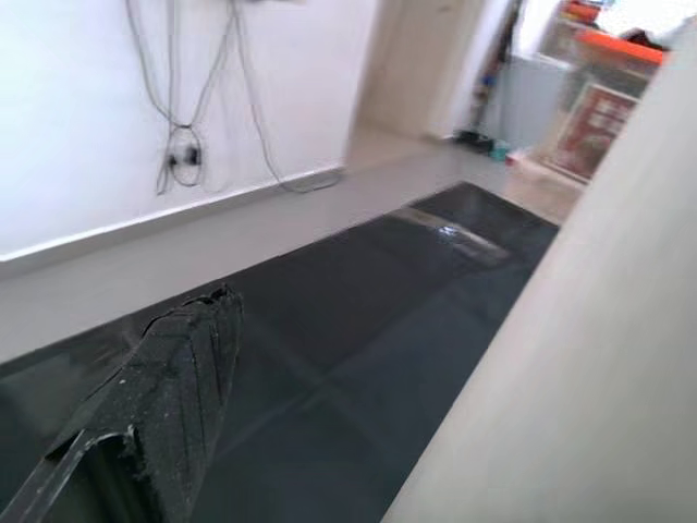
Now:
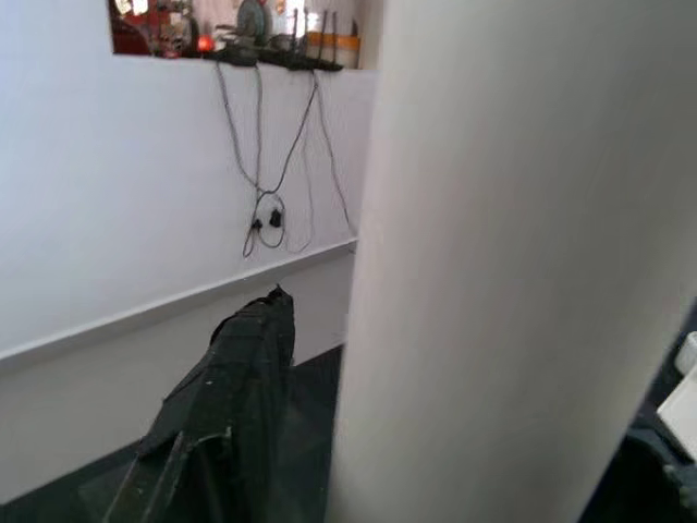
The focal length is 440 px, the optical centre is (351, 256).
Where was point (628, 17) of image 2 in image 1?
out of view
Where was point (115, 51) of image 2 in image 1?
out of view
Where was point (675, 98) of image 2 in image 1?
out of view
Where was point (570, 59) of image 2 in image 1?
out of view
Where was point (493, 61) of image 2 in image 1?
out of view
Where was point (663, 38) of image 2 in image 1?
out of view
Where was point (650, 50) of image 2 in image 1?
out of view
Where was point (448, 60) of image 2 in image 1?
out of view
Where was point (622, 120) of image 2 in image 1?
out of view
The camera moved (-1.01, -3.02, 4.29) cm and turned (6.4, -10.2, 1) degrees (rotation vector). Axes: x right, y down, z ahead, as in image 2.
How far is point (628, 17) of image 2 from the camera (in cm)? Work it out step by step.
In image 1: out of view, so can't triangulate
Depth by eye ≈ 4.0 cm
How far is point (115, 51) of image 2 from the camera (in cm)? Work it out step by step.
In image 1: out of view, so can't triangulate
Depth by eye ≈ 97.5 cm
